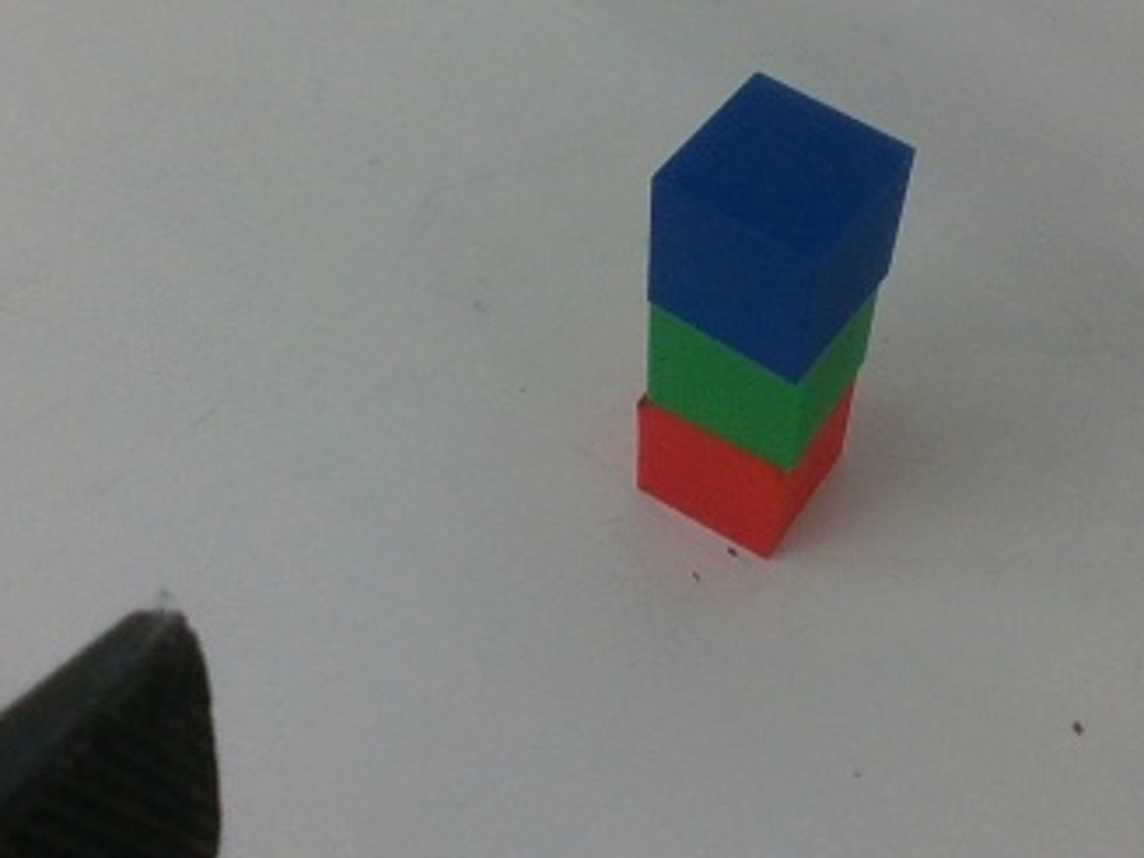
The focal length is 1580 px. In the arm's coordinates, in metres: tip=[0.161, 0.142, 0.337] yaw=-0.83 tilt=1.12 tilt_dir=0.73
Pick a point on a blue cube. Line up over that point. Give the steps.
Blue cube: pixel (774, 211)
Where the gripper would land: below the picture
Offset right in the picture: about 0.040 m
Offset up in the picture: about 0.240 m
Picture right, in the arm's axes = (cos(yaw), sin(yaw)) = (cos(-0.83), sin(-0.83)) = (0.675, -0.738)
Picture up, in the arm's axes = (-sin(yaw), cos(yaw)) = (0.738, 0.675)
Move = offset right * picture right + offset up * picture up = 0.040 * (0.675, -0.738) + 0.240 * (0.738, 0.675) = (0.204, 0.132) m
New position = tip + move = (0.161, 0.142) + (0.204, 0.132) = (0.365, 0.274) m
Length of the move = sqrt(0.204^2 + 0.132^2) = 0.243 m
Lined up to begin with (within 0.02 m)? 0.243 >= 0.02, so no
